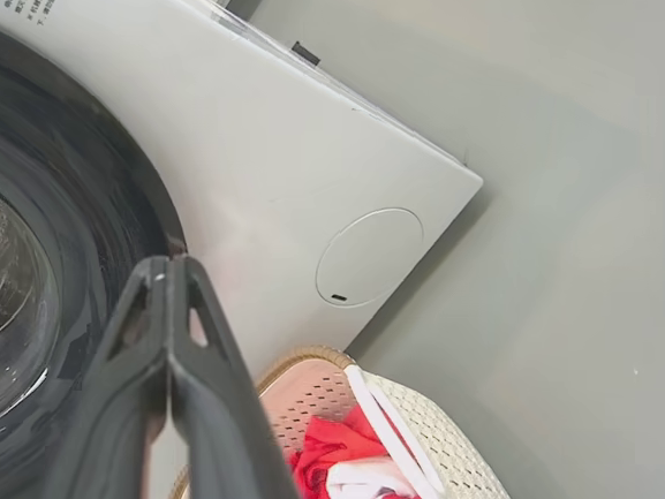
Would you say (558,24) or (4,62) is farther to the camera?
(558,24)

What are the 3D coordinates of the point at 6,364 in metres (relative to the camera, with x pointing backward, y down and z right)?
(-0.435, 0.099, -0.276)

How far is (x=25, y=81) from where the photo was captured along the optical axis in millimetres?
303

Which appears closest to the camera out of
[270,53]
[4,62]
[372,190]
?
[4,62]

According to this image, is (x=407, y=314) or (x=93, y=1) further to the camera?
(x=407, y=314)

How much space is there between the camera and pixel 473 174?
563mm

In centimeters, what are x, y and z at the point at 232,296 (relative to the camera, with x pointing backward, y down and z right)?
(-48.9, 4.1, -8.6)

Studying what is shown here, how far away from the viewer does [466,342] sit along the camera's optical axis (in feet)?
1.868

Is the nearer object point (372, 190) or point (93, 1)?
point (93, 1)

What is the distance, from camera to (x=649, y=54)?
536 mm

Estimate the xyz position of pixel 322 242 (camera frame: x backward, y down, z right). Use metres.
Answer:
(-0.508, -0.007, -0.010)

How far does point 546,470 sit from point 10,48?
0.489m

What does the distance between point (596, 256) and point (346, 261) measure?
196mm

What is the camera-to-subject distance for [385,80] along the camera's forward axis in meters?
0.757

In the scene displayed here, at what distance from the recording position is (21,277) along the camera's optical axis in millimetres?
414

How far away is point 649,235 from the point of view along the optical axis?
493 mm

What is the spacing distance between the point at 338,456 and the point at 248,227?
0.224 m

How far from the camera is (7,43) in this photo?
0.288 m

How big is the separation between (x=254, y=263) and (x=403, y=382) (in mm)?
218

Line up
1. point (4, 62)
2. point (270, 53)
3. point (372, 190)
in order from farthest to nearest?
point (372, 190) > point (270, 53) > point (4, 62)

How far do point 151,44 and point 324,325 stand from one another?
12.59 inches

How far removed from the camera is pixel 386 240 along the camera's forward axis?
545mm

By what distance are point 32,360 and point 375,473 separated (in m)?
0.306
